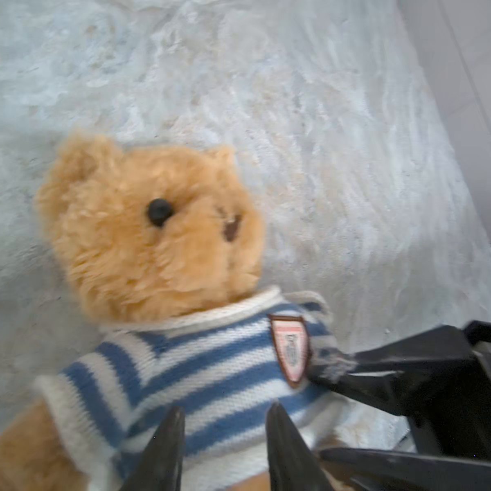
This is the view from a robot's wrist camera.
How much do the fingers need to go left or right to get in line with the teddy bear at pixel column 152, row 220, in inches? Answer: 1.3 in to the left
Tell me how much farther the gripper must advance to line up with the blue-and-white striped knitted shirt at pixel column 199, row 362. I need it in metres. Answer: 0.033 m
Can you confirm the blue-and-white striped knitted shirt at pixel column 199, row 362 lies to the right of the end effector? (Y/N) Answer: N
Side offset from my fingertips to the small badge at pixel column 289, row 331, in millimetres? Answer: 37 mm to the right
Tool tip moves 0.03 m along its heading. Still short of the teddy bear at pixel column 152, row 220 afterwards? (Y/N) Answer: Y
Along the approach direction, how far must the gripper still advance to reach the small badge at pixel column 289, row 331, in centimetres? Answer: 5.9 cm
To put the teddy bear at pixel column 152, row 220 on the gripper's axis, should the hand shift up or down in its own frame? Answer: up
